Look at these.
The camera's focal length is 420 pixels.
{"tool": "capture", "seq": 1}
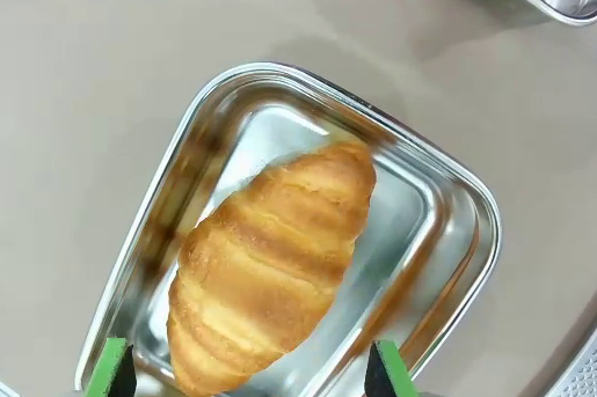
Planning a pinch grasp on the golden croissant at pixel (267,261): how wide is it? 6.5 centimetres.
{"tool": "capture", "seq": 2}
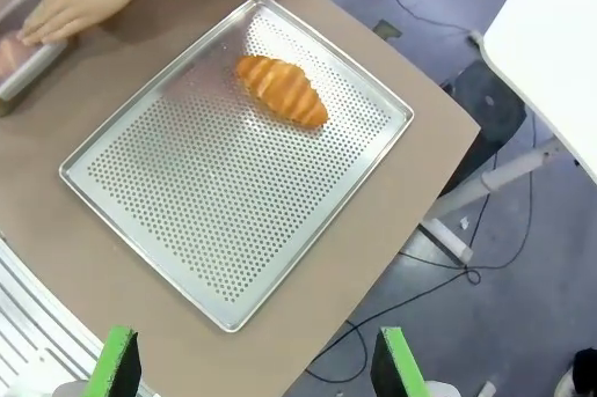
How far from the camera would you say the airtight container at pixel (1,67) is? 50.1 centimetres.
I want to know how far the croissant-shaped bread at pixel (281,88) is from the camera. 52.4 centimetres.
